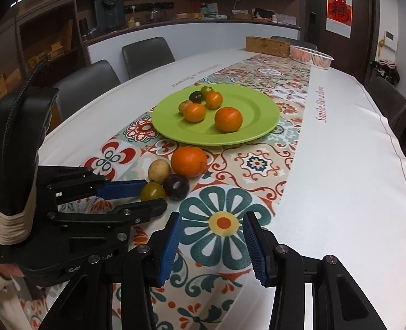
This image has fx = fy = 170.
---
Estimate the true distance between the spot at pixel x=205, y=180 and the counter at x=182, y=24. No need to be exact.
Roughly 1.60 metres in a straight line.
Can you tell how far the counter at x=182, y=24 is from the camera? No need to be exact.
The counter at x=182, y=24 sits about 1.15 metres away.
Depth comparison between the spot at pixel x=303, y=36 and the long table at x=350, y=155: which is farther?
the spot at pixel x=303, y=36
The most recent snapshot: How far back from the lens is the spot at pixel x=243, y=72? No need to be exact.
Roughly 0.50 metres from the viewpoint.
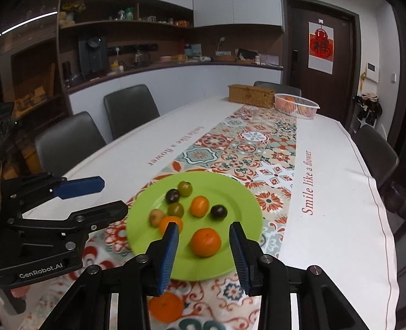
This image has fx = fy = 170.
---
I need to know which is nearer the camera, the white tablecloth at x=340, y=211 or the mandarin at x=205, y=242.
The mandarin is in front.
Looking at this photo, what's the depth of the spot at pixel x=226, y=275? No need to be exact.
The depth is 0.19 metres.
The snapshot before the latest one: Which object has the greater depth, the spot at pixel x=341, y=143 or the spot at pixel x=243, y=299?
The spot at pixel x=341, y=143 is farther.
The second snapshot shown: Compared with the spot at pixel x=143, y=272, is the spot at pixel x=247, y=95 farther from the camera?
Yes
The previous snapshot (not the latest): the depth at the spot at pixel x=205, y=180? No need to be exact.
It's 0.20 metres away.
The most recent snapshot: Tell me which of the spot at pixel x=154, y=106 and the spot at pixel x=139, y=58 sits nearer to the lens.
The spot at pixel x=154, y=106 sits closer.
